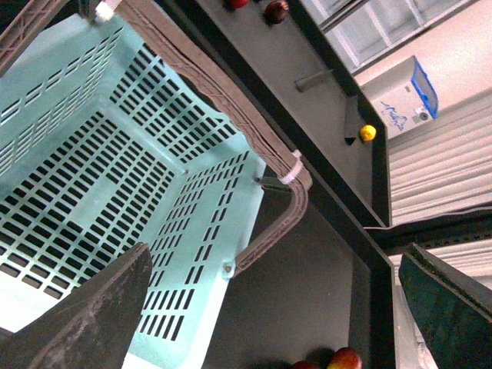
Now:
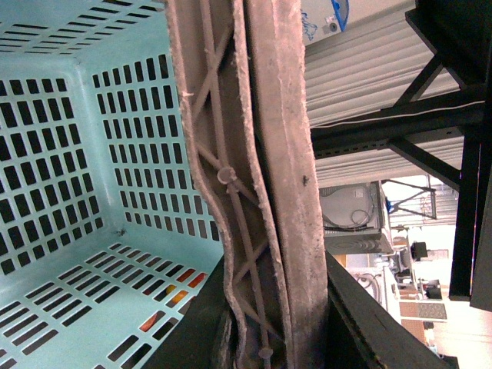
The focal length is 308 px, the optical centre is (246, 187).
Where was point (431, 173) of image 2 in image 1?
out of view
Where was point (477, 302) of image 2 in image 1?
out of view
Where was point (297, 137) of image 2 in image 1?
moved
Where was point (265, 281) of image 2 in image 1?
moved
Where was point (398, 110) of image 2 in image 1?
out of view
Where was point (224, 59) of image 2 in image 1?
moved
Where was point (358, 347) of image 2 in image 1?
on the gripper
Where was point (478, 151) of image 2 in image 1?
out of view
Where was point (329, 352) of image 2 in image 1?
on the gripper
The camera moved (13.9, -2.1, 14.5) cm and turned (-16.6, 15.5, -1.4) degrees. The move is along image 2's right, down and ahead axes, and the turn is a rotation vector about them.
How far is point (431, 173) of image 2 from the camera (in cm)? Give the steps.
In image 1: out of view, so can't triangulate
Estimated depth ~ 65.6 cm
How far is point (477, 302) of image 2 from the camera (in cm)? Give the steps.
In image 1: out of view, so can't triangulate
Estimated depth ~ 50.6 cm
